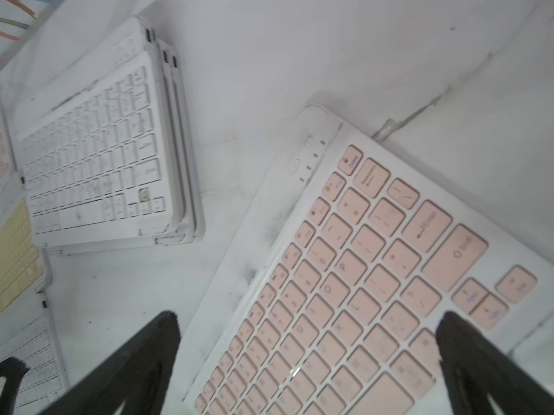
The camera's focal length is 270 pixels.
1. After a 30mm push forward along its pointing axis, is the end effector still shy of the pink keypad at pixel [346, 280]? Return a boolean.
True
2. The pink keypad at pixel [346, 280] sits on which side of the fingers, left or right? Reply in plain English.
Relative to my fingers, the pink keypad at pixel [346, 280] is on my right.
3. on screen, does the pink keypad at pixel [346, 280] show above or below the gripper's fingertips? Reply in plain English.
In the camera image, the pink keypad at pixel [346, 280] is above the gripper's fingertips.
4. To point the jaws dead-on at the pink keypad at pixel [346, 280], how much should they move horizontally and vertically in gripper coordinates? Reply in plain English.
The in-plane displacement from the gripper axis to the pink keypad at pixel [346, 280] amounts to 22mm right and 31mm down.
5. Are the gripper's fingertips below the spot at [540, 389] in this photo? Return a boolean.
False.
